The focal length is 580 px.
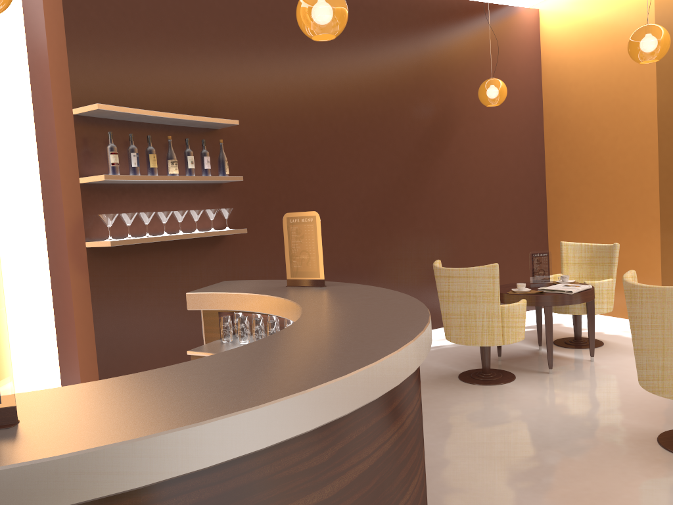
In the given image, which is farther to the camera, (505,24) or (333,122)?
(505,24)

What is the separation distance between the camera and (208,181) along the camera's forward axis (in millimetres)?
4474

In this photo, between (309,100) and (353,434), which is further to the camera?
(309,100)

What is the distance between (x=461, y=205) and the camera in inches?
264

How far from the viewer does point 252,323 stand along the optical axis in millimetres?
3249

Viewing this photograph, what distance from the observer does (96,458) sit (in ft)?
3.59

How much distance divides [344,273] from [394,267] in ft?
2.17

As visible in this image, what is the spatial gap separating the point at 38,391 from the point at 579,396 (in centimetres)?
394

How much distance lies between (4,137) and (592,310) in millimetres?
4960

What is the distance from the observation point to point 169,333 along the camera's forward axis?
443 cm

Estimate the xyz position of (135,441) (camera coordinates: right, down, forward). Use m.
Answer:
(-0.39, 0.36, 1.12)

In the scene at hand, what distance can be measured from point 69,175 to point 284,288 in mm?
1769

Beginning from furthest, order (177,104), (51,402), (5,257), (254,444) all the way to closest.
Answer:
1. (177,104)
2. (5,257)
3. (51,402)
4. (254,444)

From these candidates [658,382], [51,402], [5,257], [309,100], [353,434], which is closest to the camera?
[51,402]

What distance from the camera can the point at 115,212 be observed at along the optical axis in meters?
4.05

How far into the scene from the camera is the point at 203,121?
4.39 metres

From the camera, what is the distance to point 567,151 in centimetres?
697

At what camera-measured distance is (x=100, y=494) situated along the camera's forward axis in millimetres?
1098

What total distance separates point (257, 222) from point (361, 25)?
238cm

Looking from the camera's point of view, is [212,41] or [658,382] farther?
[212,41]

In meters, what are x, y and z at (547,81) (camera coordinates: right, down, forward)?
(2.59, -2.09, 7.14)

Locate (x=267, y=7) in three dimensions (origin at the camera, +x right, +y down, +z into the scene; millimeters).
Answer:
(-618, -2182, 5195)

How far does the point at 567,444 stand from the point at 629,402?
37.3 inches
